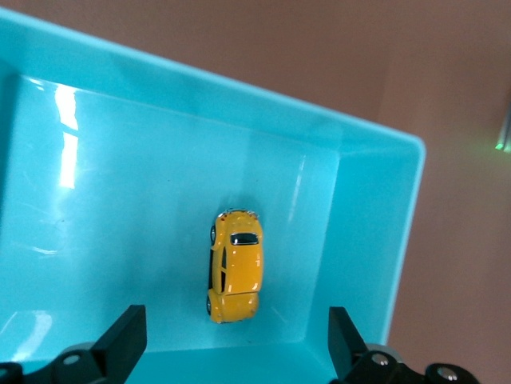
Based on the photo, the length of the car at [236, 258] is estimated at 9.3 centimeters.
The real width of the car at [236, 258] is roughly 4.5 centimeters.
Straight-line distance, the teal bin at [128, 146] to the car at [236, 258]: 12.0 centimeters.
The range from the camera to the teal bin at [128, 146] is 23.8 centimeters.
